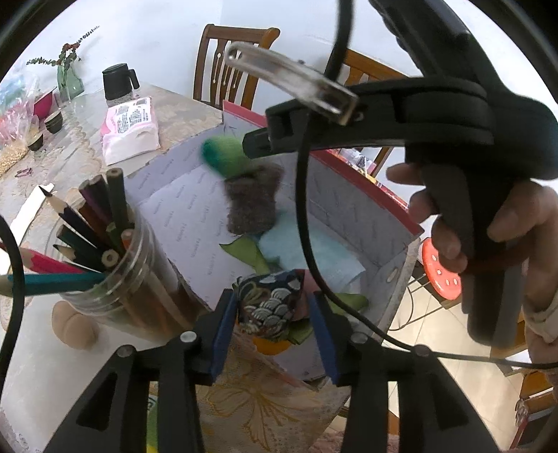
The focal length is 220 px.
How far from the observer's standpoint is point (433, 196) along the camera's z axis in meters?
0.083

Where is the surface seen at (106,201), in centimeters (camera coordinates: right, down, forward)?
(-8.1, -1.3, 7.9)

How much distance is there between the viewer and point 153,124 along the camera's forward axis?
27.3cm

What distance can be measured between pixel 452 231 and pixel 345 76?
892 mm

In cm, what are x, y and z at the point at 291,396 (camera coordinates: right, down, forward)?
(1.3, 15.1, 15.1)

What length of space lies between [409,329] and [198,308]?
1230 mm

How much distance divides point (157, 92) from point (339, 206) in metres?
0.598

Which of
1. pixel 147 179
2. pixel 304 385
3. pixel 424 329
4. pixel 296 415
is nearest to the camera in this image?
pixel 304 385

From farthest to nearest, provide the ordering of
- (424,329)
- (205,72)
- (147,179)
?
1. (424,329)
2. (205,72)
3. (147,179)

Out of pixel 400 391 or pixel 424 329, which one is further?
pixel 424 329

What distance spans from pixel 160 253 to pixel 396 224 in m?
0.193

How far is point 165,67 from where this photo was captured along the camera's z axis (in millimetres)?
861

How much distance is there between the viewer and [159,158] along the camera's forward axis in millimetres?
225

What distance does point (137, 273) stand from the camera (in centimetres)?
7.5

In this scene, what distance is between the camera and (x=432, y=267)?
686mm

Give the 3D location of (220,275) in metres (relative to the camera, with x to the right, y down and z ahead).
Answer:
(-0.057, 0.047, 0.204)

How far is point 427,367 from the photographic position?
0.171 feet

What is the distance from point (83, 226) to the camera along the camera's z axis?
76 millimetres

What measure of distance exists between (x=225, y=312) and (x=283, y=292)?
3.1 centimetres

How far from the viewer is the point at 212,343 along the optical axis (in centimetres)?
7.3

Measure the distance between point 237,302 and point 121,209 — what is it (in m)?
0.074

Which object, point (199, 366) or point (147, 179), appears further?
point (147, 179)
